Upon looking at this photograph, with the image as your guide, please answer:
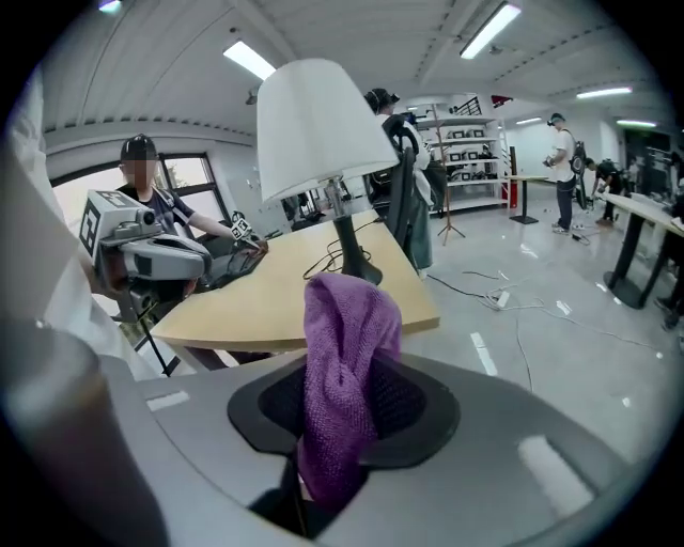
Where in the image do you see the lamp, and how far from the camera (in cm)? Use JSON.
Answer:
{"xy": [320, 123], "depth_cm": 13.5}

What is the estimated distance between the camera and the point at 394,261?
0.361m

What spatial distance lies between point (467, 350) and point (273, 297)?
1077 mm

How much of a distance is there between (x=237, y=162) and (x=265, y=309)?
12.310 ft

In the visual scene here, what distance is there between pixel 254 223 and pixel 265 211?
0.331m

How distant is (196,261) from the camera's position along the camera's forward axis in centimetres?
12.7

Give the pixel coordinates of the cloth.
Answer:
(343, 363)

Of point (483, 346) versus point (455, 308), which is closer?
point (483, 346)

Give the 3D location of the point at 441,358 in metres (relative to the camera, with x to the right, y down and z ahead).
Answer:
(0.576, 0.524, 0.797)

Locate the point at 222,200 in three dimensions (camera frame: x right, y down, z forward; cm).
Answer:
(-229.6, -131.4, 250.6)

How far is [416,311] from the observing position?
21.8cm

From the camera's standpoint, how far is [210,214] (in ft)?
7.482

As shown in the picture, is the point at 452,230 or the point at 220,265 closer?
the point at 220,265

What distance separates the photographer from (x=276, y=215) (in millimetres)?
3041

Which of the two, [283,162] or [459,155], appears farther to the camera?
[459,155]

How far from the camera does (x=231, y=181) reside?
230.6 cm

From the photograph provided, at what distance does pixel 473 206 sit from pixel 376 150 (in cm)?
372.7

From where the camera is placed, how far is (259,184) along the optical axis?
2.595 metres

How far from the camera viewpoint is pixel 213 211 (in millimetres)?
2345
